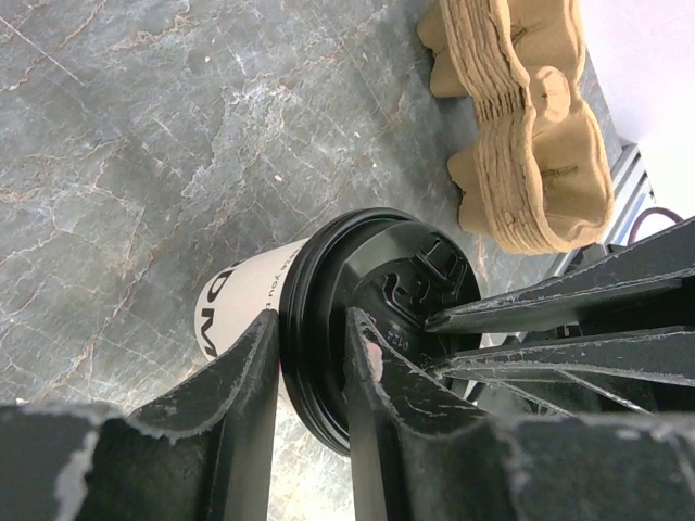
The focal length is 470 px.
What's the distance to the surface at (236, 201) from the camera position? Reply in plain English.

The surface at (236, 201) appears at a camera distance of 25.5cm.

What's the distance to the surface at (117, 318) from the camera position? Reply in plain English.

The surface at (117, 318) appears at a camera distance of 21.2cm.

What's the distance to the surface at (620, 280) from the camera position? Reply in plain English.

The surface at (620, 280) appears at a camera distance of 15.3cm.

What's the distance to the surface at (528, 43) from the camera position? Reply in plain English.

The surface at (528, 43) appears at a camera distance of 36.3cm.

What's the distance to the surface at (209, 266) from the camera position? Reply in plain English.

The surface at (209, 266) appears at a camera distance of 24.2cm.

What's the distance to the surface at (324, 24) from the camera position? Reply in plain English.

The surface at (324, 24) appears at a camera distance of 30.5cm.

